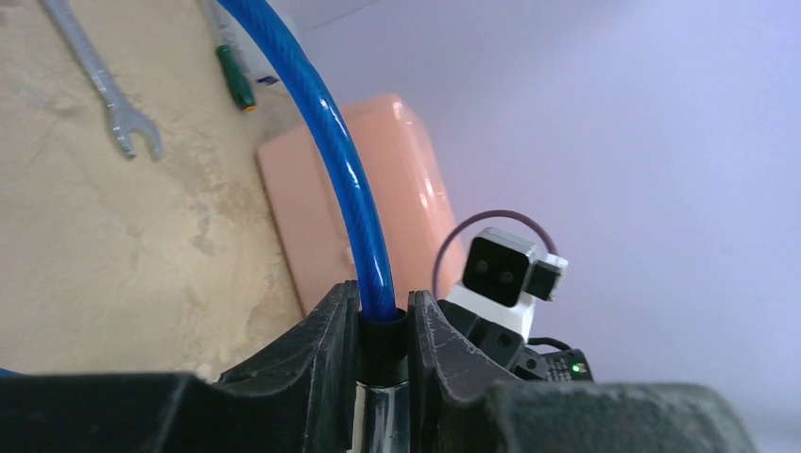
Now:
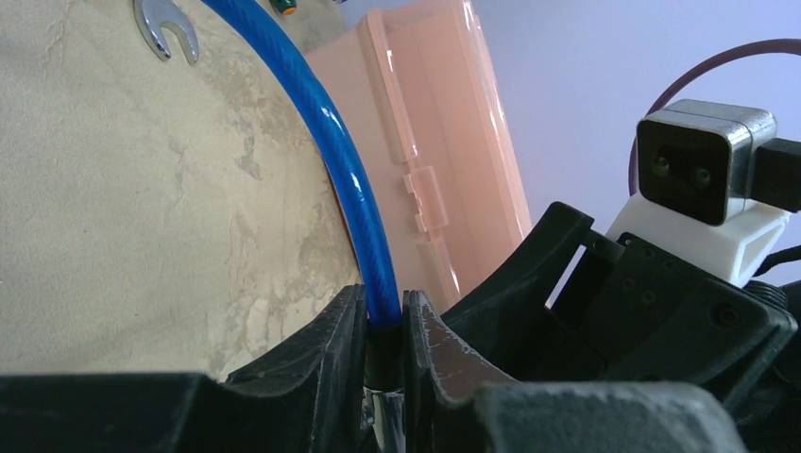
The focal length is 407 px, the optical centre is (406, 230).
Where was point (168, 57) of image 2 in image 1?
[133, 156]
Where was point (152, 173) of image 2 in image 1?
[109, 254]
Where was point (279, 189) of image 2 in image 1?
[230, 263]
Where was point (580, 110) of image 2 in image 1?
[516, 185]
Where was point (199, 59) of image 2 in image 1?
[162, 156]
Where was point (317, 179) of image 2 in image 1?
[271, 252]
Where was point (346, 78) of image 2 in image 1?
[297, 165]
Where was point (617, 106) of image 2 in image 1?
[547, 181]
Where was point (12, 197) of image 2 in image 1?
out of view
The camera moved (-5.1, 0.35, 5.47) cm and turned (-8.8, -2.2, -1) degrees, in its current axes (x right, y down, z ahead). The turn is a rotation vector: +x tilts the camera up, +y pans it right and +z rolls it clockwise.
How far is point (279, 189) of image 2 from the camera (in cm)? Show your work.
Same point in image 1: (230, 263)
Lens distortion: small
Without the rotation = (230, 263) rotated by (8.8, 2.2, 1) degrees = (248, 197)
Shift in x = 248 − 279 = -31 px
Pixels from centre = 248 − 406 = -158 px
Depth = (focal length × move right − pixels from centre × move ahead) ÷ shift = (407 × (-5.1) − (-158) × 5.47) ÷ (-31) = (-2075.7 − (-864.26)) ÷ (-31) = -1211.44 ÷ (-31) = 39.1 cm
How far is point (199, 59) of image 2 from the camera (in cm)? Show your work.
Same point in image 1: (162, 156)
Lens distortion: small
Without the rotation = (162, 156) rotated by (8.8, 2.2, 1) degrees = (175, 87)
Shift in y = 87 − 59 = 28 px
Pixels from centre = 87 − 230 = -143 px
Depth = (focal length × move down − pixels from centre × move ahead) ÷ shift = (407 × 0.35 − (-143) × 5.47) ÷ 28 = (142.45 − (-782.21)) ÷ 28 = 924.66 ÷ 28 = 33.0 cm
